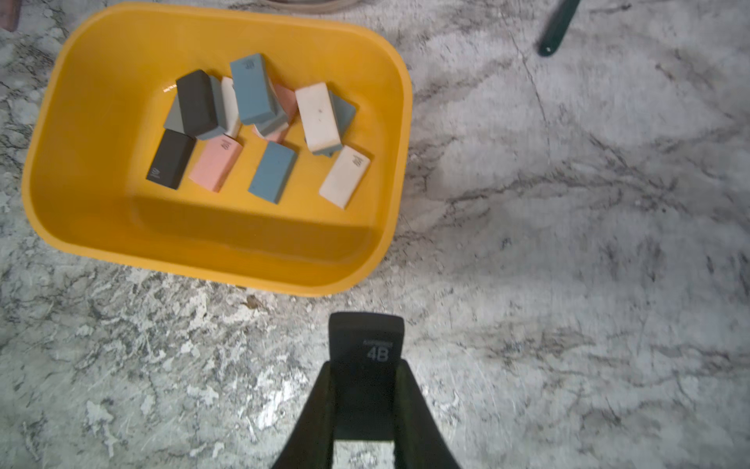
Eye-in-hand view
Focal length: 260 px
The real-world width of the black eraser is close to 2.1 cm.
Relative to the camera, the yellow storage box sits at a depth of 16.2 cm.
By my estimate, the black eraser is 8.2 cm from the camera.
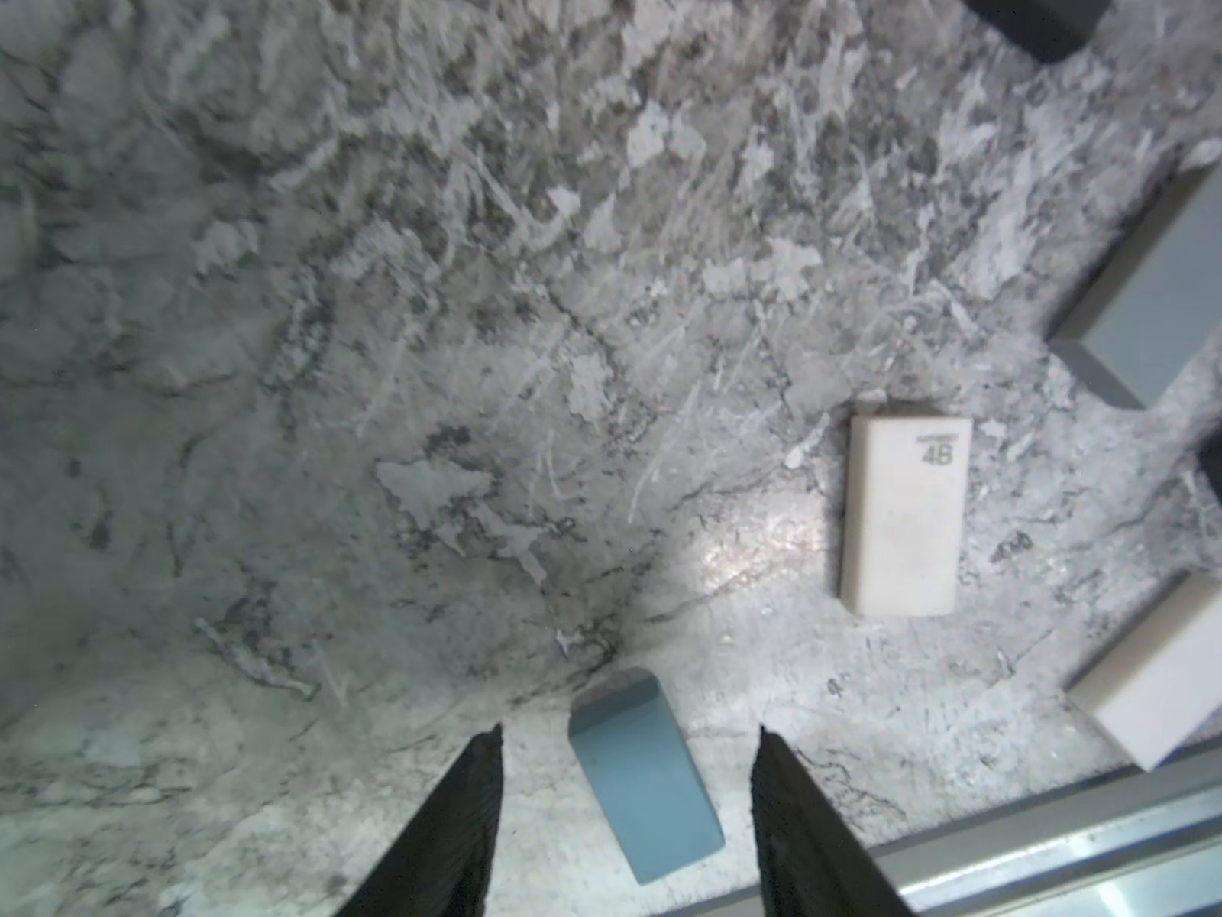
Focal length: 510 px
The real-world width of the small blue-grey rectangular eraser at (x=644, y=782) is close to 2.5 cm.
Relative to the camera, the white eraser at (x=903, y=515) sits at a depth of 11.6 cm.
By my estimate, the small blue-grey rectangular eraser at (x=644, y=782) is 12.4 cm from the camera.
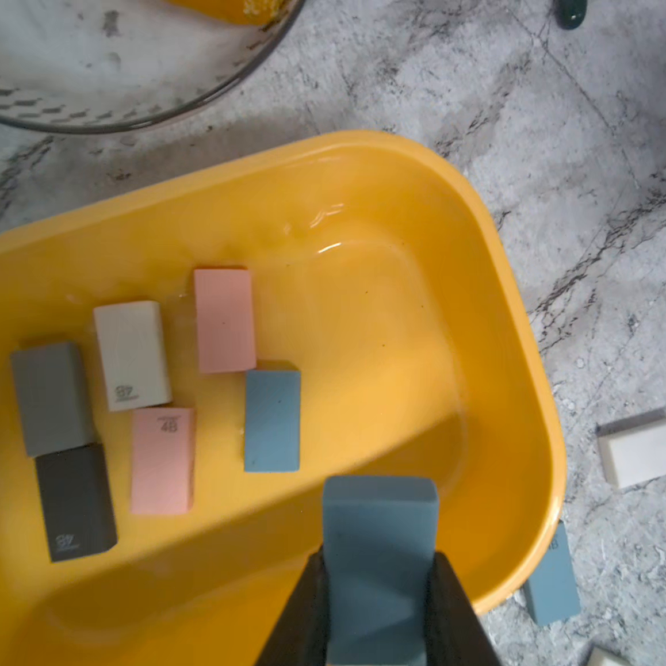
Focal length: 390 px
The real-world width of the cream eraser at (x=132, y=355) is close to 2.6 cm.
Relative to the camera, the mid-grey eraser at (x=52, y=397) sits at a depth of 16.6 cm.
By my estimate, the cream eraser at (x=132, y=355) is 16.8 cm from the camera.
